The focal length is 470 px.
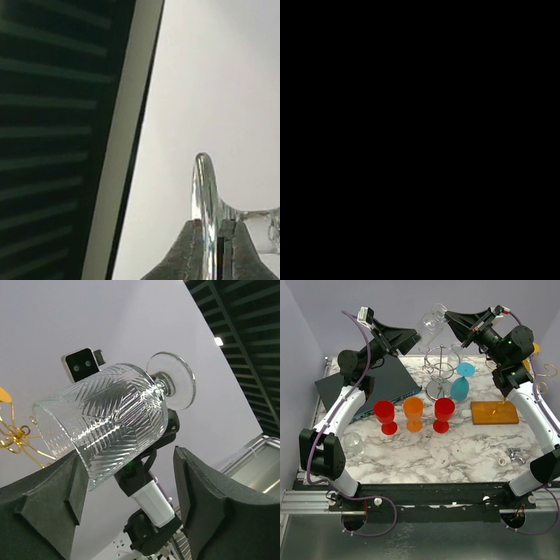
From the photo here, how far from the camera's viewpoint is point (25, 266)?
2618 mm

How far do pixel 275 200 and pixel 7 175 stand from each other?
1823mm

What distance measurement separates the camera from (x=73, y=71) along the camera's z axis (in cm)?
250.3

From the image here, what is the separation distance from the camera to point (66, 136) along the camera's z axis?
2.596 metres

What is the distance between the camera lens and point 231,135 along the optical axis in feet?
2.558

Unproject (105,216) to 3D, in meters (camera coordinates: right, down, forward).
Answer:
(-0.193, 0.448, 2.808)

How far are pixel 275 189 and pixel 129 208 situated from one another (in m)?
0.283

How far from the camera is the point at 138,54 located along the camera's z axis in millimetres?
2617

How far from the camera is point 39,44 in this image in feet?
7.533

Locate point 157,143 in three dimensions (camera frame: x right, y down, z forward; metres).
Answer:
(0.034, 0.007, 0.851)

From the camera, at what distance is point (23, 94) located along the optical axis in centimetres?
231.6

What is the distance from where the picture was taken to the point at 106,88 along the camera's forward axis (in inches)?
106.95

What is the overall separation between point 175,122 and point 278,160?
195 mm

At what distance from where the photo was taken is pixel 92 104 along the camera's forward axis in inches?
105.26

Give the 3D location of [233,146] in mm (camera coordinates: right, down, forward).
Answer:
(159, 10, 779)
